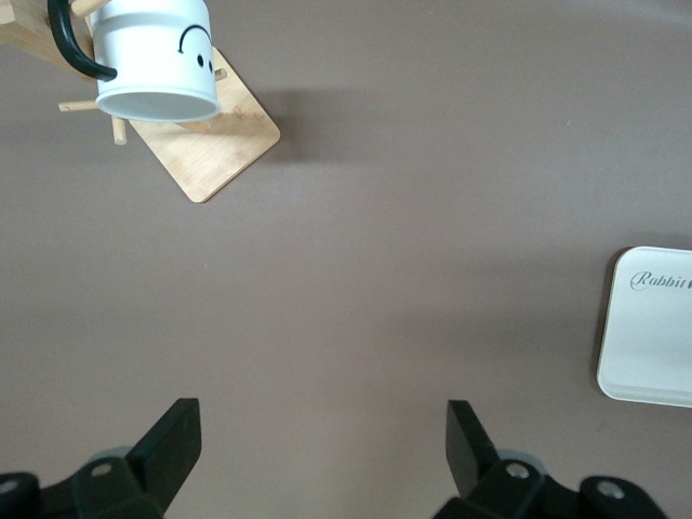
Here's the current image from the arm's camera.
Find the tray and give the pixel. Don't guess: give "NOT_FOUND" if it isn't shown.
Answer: (654,346)
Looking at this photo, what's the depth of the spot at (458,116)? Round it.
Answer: 23 in.
